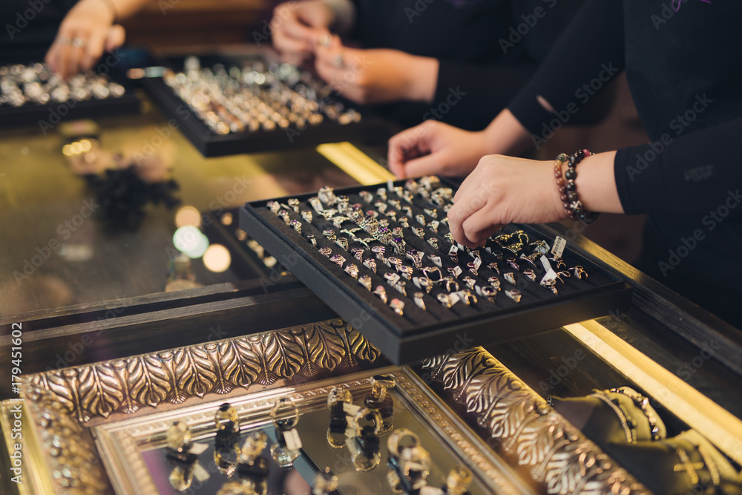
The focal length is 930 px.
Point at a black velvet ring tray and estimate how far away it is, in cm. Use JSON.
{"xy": [435, 315], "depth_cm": 82.9}
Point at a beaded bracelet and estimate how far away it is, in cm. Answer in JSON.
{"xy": [572, 186], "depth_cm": 87.9}
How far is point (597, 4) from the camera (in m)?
1.087
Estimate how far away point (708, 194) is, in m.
0.829
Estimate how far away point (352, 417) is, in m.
0.832
